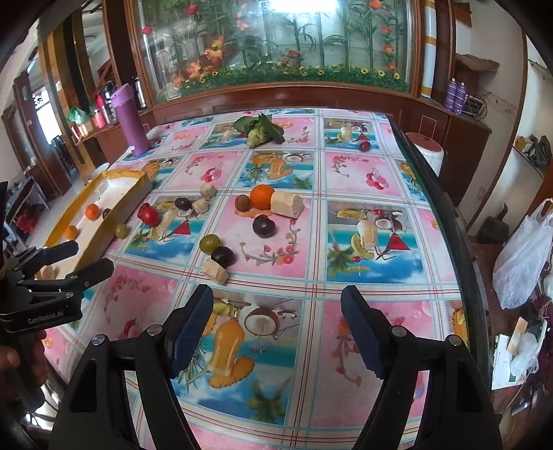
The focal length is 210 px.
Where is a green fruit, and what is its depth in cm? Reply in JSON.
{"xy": [209, 243], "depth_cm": 23.9}
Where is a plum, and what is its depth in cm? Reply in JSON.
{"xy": [222, 257], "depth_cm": 22.6}
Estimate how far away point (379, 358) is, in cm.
6.1
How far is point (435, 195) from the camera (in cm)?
27.7
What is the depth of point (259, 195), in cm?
27.7
